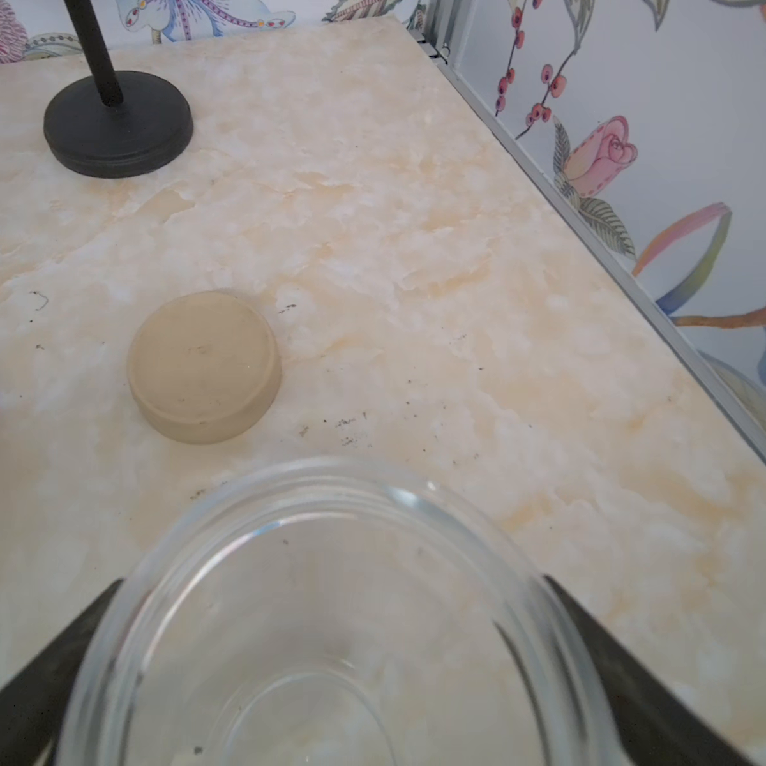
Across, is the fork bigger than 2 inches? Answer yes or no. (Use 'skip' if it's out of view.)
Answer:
skip
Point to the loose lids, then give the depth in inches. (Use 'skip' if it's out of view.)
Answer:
(203,366), 9.3 inches
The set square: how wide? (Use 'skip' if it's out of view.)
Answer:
skip
